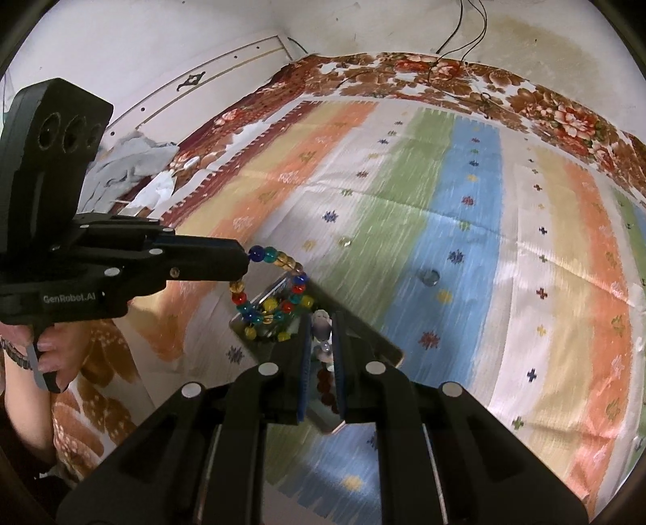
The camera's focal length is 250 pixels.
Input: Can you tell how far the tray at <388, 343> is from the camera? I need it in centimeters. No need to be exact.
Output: 19 cm.
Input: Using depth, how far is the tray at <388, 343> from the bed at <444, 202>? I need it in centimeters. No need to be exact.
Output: 26 cm.
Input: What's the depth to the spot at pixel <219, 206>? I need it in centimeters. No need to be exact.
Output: 44 cm.
